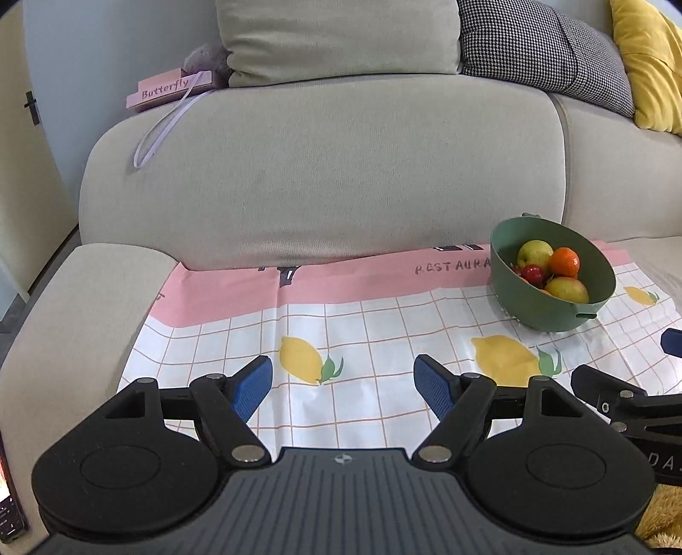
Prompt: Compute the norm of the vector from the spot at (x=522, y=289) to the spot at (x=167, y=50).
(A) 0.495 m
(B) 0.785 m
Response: B

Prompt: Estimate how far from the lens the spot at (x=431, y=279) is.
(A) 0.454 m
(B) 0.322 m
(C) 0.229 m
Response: A

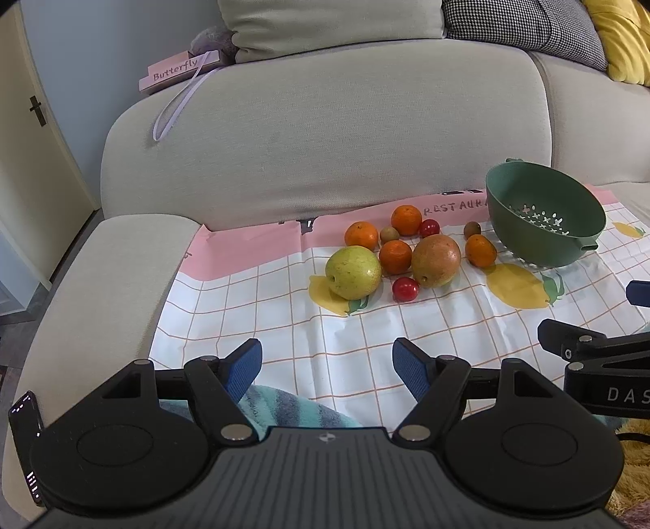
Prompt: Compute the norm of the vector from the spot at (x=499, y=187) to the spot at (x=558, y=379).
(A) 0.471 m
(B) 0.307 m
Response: B

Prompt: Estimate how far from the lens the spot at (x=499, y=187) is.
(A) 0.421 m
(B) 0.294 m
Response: A

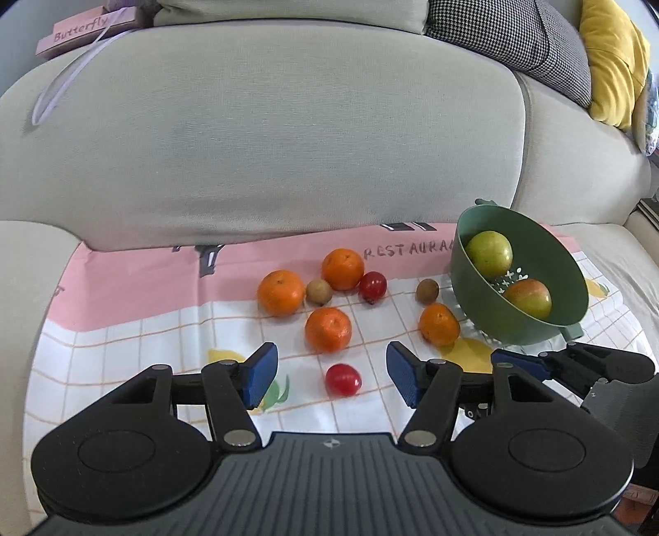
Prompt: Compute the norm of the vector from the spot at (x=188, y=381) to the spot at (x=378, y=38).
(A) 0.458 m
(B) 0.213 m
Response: A

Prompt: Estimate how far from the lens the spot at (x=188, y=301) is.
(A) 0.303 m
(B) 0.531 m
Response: A

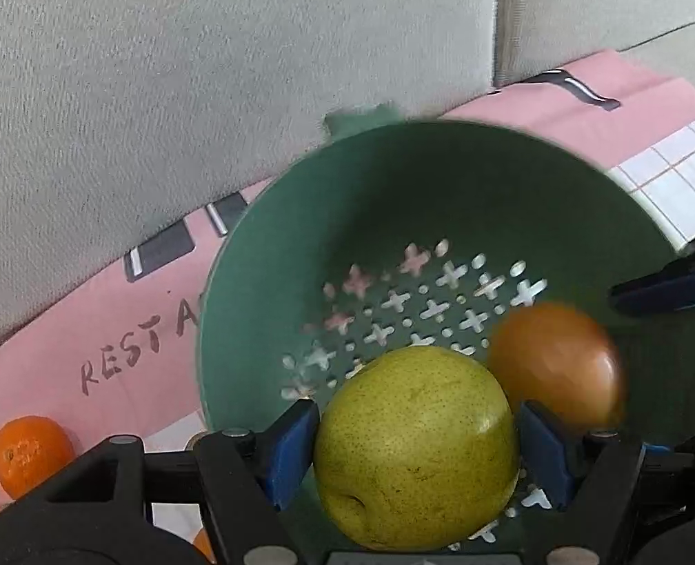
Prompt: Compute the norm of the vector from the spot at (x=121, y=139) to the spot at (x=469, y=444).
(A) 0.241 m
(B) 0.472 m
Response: A

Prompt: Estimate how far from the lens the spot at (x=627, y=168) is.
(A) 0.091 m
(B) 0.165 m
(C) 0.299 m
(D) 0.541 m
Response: C

